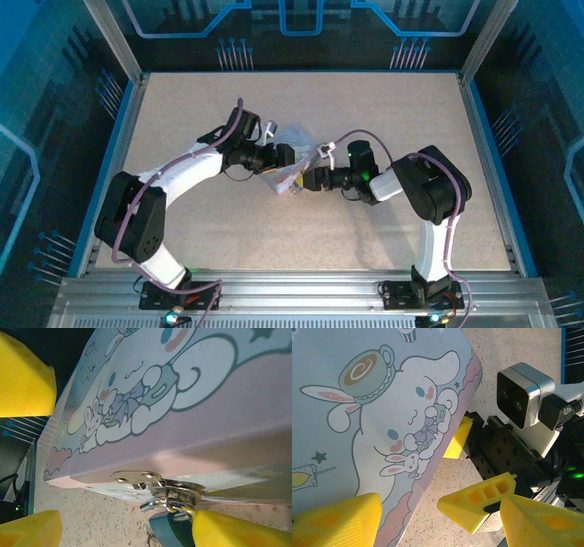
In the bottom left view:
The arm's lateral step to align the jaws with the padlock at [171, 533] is 2 cm right.
